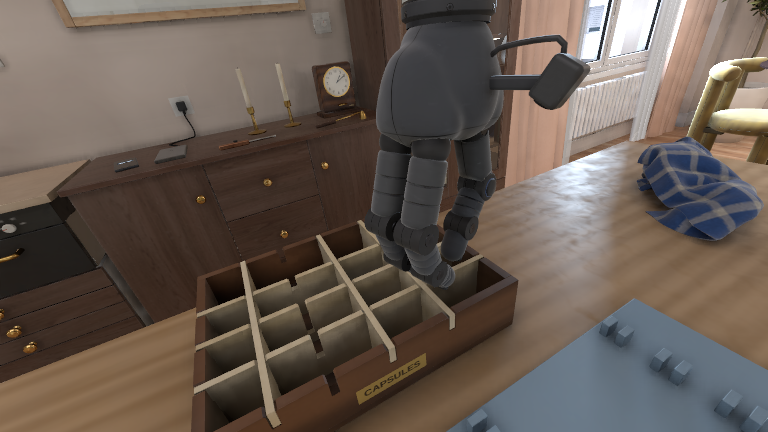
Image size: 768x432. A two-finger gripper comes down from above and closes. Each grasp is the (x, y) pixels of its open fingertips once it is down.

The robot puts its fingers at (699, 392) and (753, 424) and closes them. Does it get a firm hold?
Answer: No

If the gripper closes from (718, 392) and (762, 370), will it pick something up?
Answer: No

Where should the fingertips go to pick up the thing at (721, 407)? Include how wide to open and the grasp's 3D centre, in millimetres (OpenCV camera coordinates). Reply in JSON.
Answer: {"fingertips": [[701, 427], [748, 388]], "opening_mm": 63, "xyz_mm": [266, 149, 238]}

